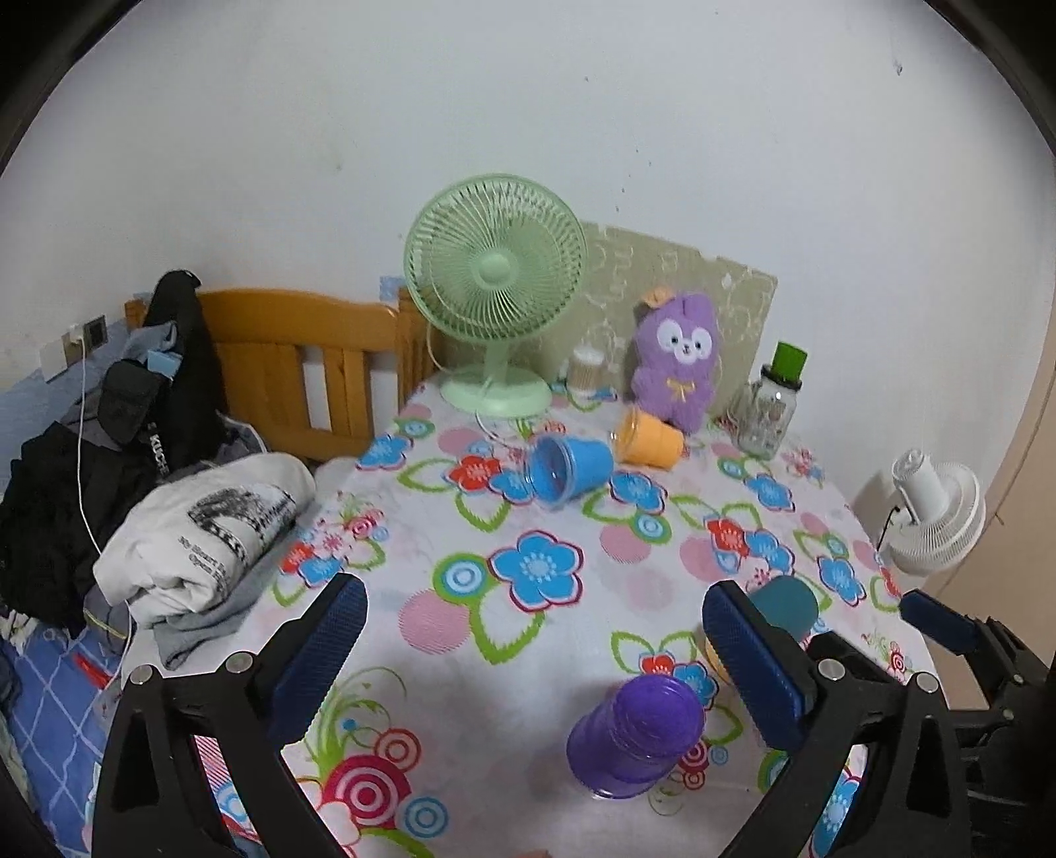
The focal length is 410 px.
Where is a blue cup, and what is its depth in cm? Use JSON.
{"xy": [577, 474], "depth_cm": 39.8}
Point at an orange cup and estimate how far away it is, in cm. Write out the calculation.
Pixel: (643, 439)
Opposite edges: (638, 464), (660, 420)
Size in the image = sqrt((660 - 638)**2 + (464 - 420)**2) = 49 px
Real size ~ 6.3 cm
Depth = focal length * real size / size in the image = 410 * 6.3 / 49 = 52.7 cm
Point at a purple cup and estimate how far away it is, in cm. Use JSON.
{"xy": [621, 749], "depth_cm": 16.0}
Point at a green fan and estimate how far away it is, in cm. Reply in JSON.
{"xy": [496, 251], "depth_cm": 41.2}
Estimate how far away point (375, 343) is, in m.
0.67
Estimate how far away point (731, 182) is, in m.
0.49
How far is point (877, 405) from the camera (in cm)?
64.8
